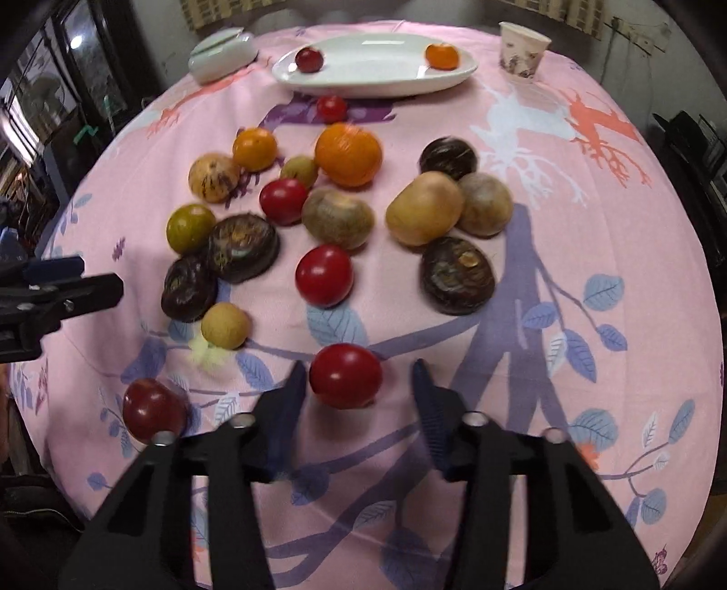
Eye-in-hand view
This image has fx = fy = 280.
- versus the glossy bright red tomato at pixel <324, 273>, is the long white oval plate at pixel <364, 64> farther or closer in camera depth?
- Farther
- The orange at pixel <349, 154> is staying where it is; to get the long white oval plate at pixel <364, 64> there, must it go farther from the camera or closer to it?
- Closer
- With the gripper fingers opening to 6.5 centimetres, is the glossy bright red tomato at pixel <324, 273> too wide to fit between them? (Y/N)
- N
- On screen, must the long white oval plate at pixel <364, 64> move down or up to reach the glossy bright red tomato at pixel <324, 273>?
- Down
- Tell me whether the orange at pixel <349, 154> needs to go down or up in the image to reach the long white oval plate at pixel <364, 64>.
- Up
